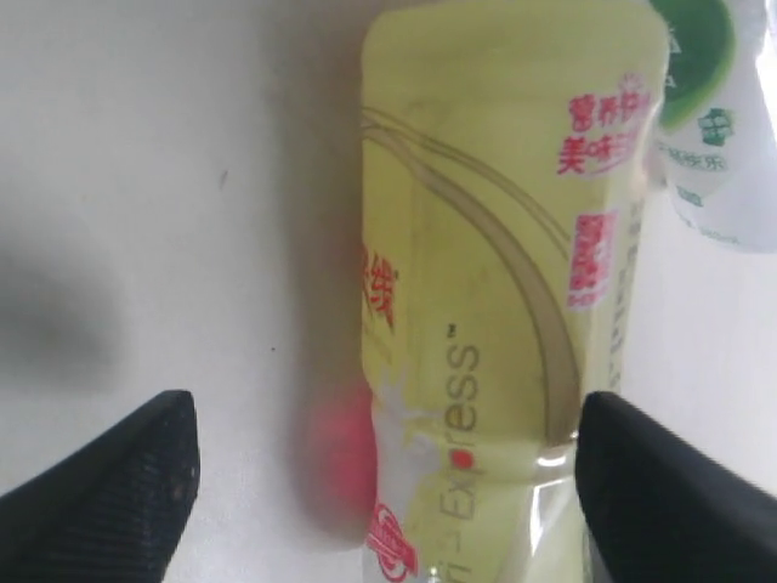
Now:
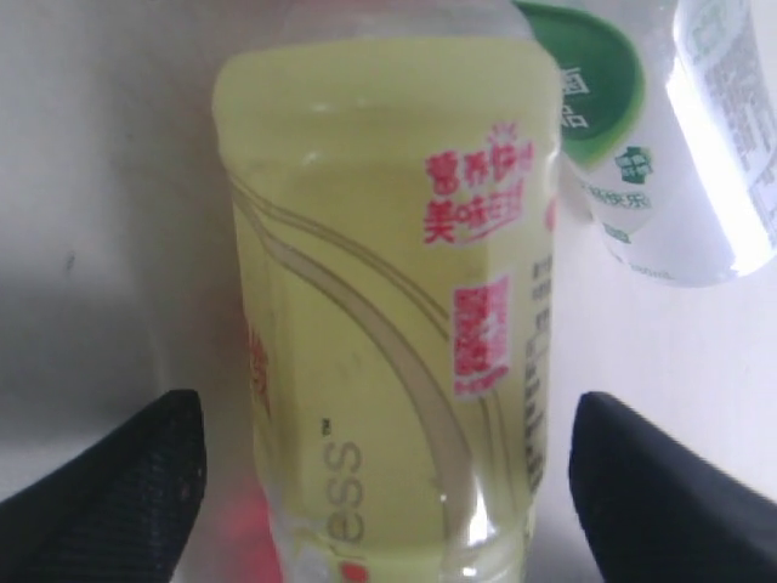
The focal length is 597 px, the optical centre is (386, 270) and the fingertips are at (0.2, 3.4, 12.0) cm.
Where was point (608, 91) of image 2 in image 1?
[699, 53]
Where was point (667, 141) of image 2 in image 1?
[749, 106]
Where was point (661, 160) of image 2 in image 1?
[742, 124]
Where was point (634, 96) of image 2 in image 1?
[723, 59]
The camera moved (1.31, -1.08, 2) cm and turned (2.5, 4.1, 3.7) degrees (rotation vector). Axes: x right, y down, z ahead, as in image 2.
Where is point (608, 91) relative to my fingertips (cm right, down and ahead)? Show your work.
Match in image 1: (699, 53)
Lens distortion: small, but the parallax is too slight for a reliable depth
Depth by eye ~ 15.3 cm
Right of the camera = (x - centre x) * depth / focal length = (608 - 386) * 15.3 / 597 = 5.7 cm
Down from the camera = (y - centre y) * depth / focal length = (91 - 270) * 15.3 / 597 = -4.6 cm
From the fingertips = (right, down, depth) - fingertips = (5.7, -4.6, 15.3) - (0.2, 3.4, 12.0) = (5.5, -8.0, 3.3) cm
If I closed now, would that point be between the fingertips? no
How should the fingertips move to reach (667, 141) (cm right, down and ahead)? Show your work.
Match in image 1: (749, 106)
Lens distortion: small
Without the rotation = (749, 106) rotated by (-2.5, -4.1, -3.7) degrees = (679, 119)
Disparity in y = 119 - 141 = -22 px
Pixels from centre = 119 - 270 = -151 px
Depth = (focal length * move down - pixels from centre * move ahead) / disparity = (597 * (-1.08) - (-151) * 2) / (-22) = (-644.76 - (-302)) / (-22) = -342.76 / (-22) = 15.6 cm
Right of the camera = (x - centre x) * depth / focal length = (667 - 386) * 15.6 / 597 = 7.3 cm
Down from the camera = (y - centre y) * depth / focal length = (141 - 270) * 15.6 / 597 = -3.4 cm
From the fingertips = (right, down, depth) - fingertips = (7.3, -3.4, 15.6) - (0.2, 3.4, 12.0) = (7.1, -6.8, 3.6) cm
If I closed now, would that point be between the fingertips? no
